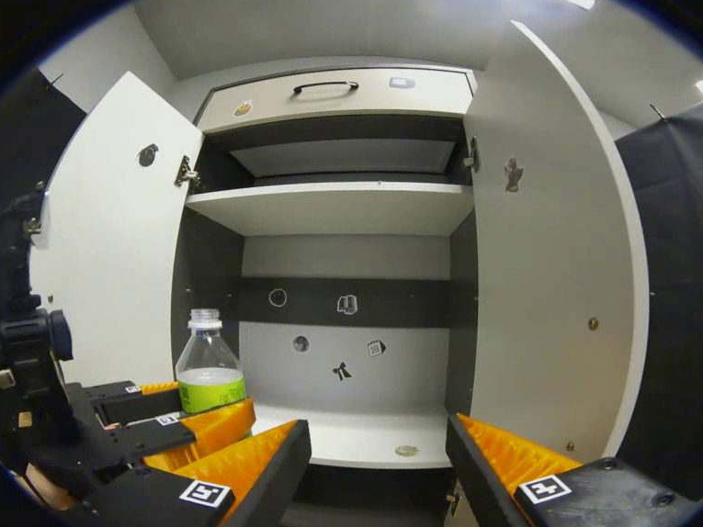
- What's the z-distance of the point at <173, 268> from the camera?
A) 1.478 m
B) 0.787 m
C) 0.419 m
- C
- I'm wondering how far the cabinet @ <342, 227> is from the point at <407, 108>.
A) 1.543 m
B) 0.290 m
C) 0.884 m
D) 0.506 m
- B
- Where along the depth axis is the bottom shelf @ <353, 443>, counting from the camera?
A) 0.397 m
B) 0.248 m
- A
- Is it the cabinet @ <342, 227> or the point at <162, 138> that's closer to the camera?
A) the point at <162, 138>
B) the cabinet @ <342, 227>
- A
